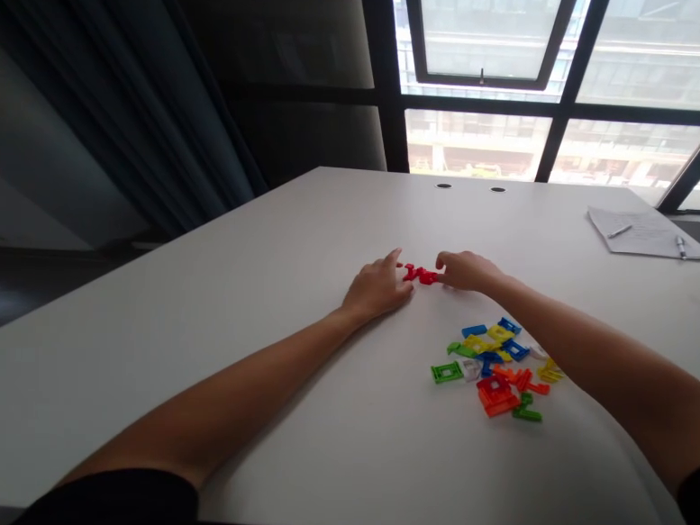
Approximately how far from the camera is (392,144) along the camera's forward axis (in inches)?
62.79

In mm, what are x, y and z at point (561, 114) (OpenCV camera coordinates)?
(934, -924, 1130)

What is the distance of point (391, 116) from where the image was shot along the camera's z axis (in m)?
1.530

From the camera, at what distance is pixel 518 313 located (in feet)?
0.990

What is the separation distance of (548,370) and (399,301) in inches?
9.95

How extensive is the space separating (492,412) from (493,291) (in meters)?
0.193

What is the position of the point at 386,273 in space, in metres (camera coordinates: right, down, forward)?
(0.056, 0.023, 0.462)

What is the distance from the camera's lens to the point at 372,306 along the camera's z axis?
0.414 meters

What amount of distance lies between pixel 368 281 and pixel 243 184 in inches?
67.69

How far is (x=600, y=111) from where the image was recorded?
3.514 ft

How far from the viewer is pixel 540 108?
3.808ft

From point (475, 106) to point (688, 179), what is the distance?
51.77 inches

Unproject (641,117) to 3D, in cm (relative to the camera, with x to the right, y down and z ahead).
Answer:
(133.4, -95.3, 102.9)

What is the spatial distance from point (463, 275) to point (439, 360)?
0.167 m

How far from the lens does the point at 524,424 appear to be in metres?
0.248

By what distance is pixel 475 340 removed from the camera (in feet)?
1.169

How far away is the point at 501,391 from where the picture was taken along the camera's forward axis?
10.88 inches
